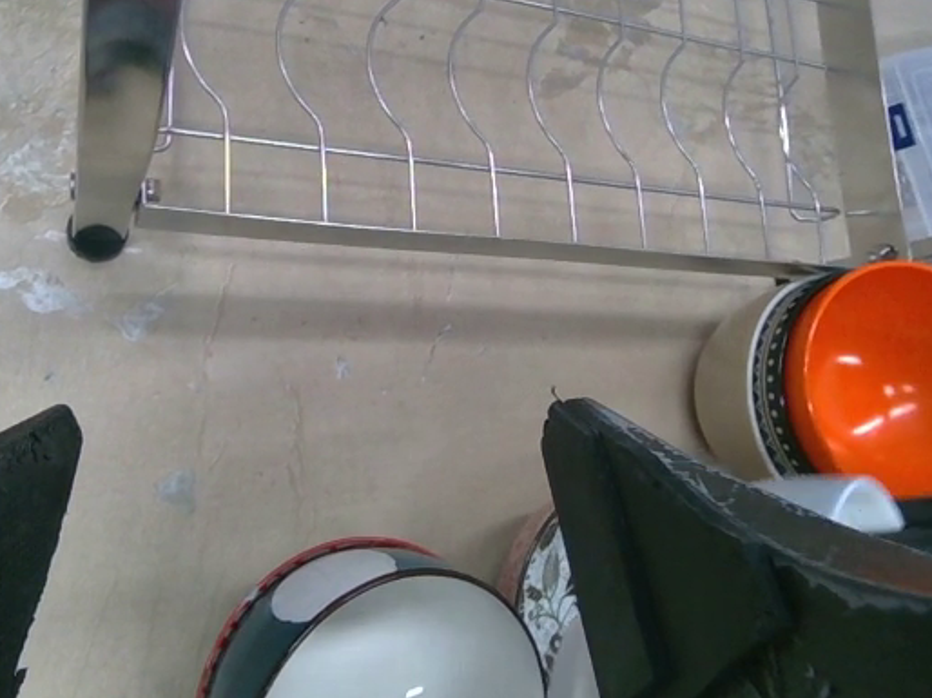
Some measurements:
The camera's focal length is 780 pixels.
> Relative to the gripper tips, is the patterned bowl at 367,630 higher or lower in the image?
lower
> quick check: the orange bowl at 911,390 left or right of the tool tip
right
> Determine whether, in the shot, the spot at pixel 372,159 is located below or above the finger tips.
above
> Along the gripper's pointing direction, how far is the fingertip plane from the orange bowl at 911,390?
approximately 4.8 in
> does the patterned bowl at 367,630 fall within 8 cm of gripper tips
nope
